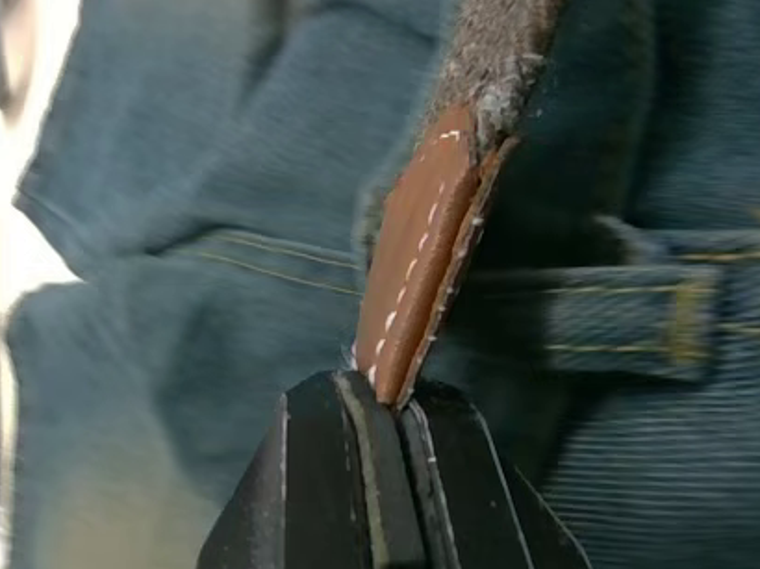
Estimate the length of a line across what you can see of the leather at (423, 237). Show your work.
Actual span ≈ 2.9 cm
Edges: (366, 373), (473, 122)
Apparent span = √((473 − 366)² + (373 − 122)²) = 273 px
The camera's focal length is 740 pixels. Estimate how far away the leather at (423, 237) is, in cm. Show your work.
Distance = focal length × actual span ÷ apparent span = 740 × 2.9 ÷ 273 = 7.9 cm
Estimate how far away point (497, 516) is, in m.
0.064
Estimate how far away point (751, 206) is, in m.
0.091
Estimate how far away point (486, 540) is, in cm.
6.1
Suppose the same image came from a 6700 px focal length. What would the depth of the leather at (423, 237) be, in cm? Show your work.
Distance = focal length × actual span ÷ apparent span = 6700 × 2.9 ÷ 273 = 71.2 cm
